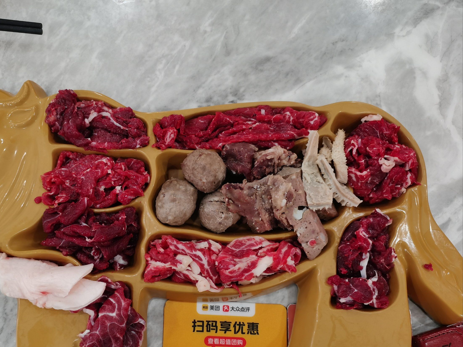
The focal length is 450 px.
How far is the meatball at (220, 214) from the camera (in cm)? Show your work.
Edges: (203, 197), (227, 228)
Physical size ≈ 3.3 cm
Size in the image = √((227 - 203)² + (228 - 197)²) = 39 px
Distance = focal length × physical size / size in the image = 450 × 3.3 / 39 = 38.1 cm
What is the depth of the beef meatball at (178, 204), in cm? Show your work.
Edges: (176, 178), (176, 225)
Physical size ≈ 4.0 cm
Size in the image = 225 - 178 = 47 px
Distance = focal length × physical size / size in the image = 450 × 4.0 / 47 = 38.3 cm
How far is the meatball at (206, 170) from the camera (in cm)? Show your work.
Edges: (181, 168), (226, 168)
Physical size ≈ 3.8 cm
Size in the image = 226 - 181 = 45 px
Distance = focal length × physical size / size in the image = 450 × 3.8 / 45 = 38.0 cm
